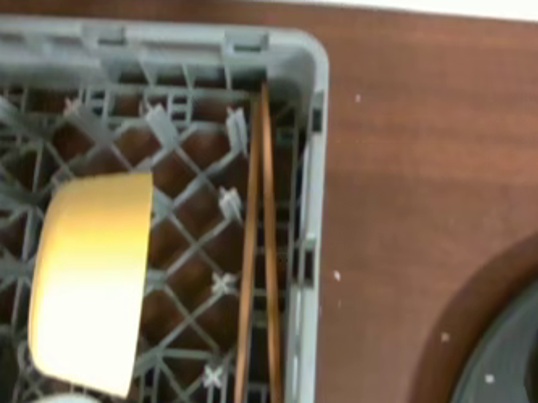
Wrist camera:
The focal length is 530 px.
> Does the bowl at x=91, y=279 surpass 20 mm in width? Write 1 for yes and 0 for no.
1
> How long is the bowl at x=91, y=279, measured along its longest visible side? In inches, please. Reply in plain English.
Along its longest axis, the bowl at x=91, y=279 measures 4.1 in.
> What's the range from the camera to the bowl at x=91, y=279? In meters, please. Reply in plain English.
The z-distance from the camera to the bowl at x=91, y=279 is 0.240 m.
